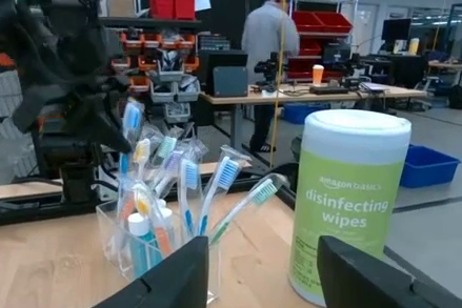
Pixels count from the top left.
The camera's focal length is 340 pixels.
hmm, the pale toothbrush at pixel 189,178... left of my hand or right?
left

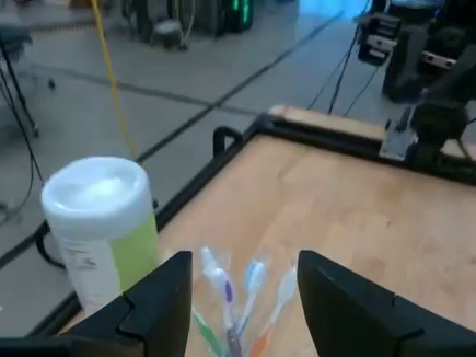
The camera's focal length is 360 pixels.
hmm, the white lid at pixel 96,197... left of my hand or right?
left

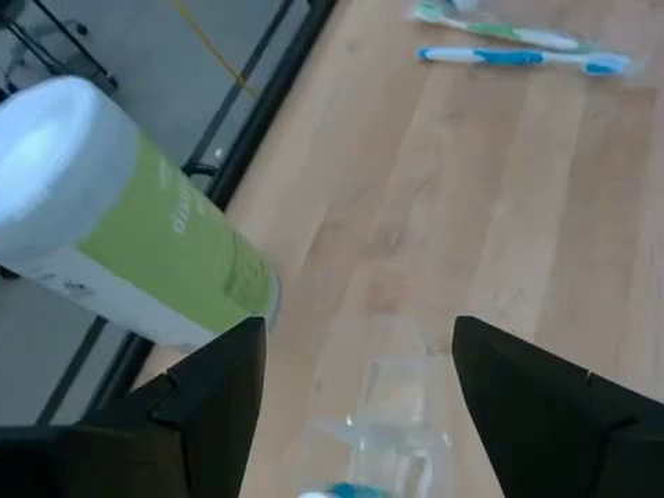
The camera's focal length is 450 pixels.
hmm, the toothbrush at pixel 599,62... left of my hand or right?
right

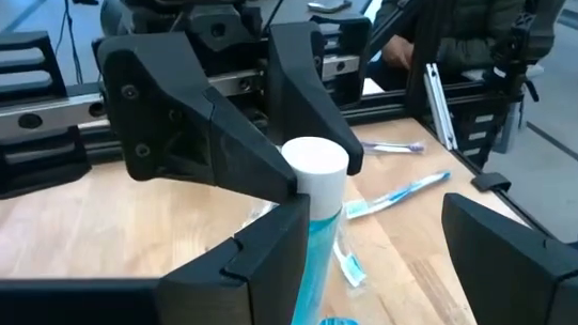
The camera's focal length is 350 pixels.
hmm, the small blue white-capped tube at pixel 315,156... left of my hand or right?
left

